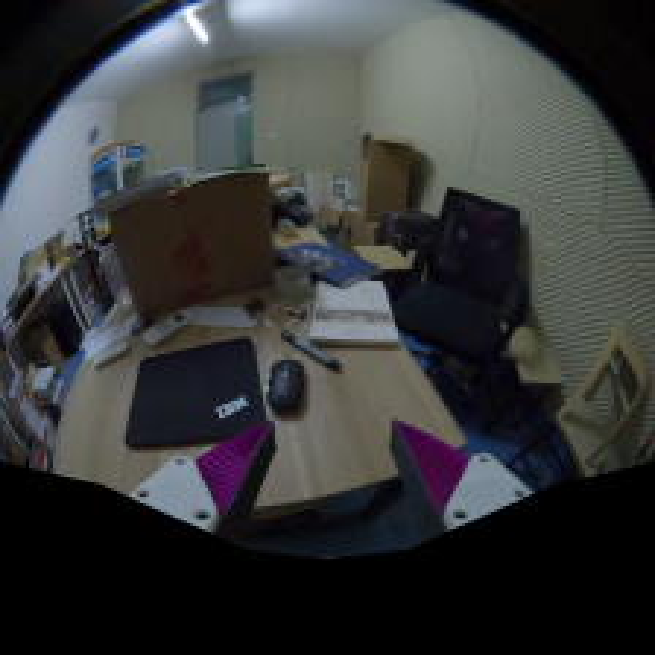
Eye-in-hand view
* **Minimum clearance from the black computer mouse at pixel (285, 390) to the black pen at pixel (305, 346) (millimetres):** 44
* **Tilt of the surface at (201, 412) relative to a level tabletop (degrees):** 1
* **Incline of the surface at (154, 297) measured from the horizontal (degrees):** 88
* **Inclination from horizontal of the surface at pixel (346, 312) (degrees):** 2
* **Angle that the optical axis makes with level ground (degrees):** 38
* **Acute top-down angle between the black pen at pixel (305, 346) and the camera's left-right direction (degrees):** 39
